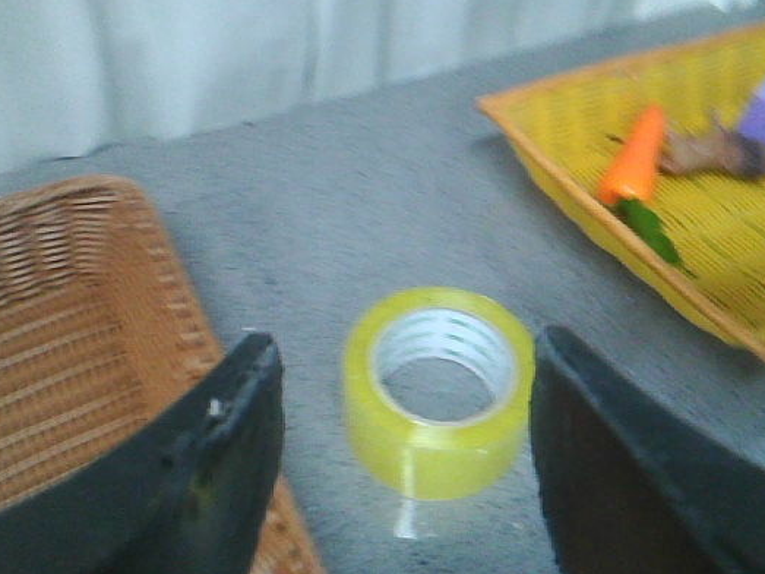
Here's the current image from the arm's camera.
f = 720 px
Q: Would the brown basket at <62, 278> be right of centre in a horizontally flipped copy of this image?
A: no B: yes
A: B
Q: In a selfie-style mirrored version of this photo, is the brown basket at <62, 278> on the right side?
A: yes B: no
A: A
